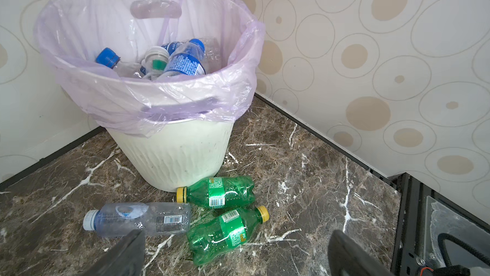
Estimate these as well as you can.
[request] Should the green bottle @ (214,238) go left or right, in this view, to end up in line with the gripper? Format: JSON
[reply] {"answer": "right"}
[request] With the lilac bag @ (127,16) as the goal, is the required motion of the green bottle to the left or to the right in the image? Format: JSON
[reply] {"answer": "left"}
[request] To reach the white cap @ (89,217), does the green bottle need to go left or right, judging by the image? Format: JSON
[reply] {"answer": "left"}
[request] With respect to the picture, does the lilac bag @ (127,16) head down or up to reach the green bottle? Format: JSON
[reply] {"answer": "down"}
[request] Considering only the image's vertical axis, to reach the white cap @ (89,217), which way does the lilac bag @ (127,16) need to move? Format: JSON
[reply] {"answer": "down"}
